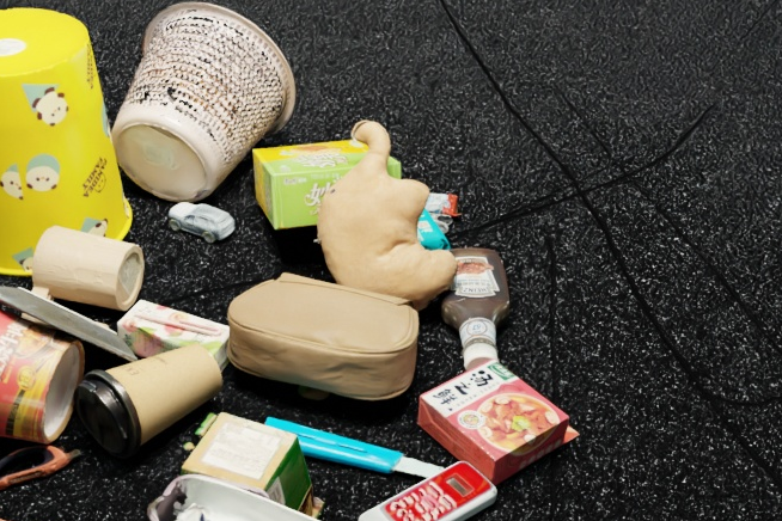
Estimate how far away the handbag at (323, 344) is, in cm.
117.1
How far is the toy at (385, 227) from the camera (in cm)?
124.8
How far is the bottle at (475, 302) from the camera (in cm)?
124.8
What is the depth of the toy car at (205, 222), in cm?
140.0
